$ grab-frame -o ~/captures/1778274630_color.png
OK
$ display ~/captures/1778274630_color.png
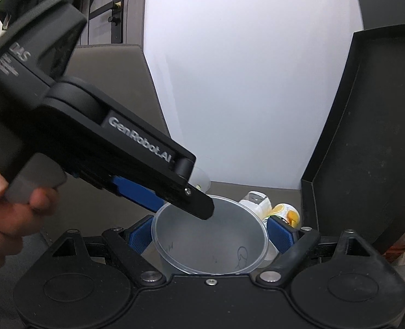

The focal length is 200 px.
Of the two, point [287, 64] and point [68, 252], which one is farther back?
point [287, 64]
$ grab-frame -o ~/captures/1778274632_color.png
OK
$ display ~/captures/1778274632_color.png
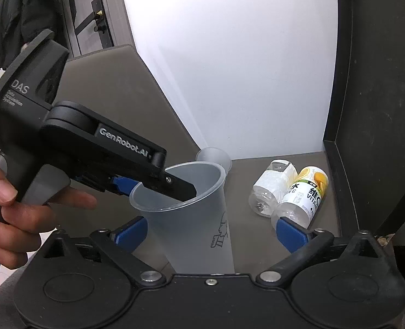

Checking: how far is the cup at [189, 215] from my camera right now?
5.5 in
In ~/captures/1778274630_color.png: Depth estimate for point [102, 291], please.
1.8 in
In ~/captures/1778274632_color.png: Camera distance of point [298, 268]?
2.3 in
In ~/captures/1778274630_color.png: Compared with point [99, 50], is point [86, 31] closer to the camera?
no
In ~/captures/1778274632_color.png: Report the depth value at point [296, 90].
16.0 in
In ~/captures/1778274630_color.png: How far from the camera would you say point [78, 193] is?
10.7 in
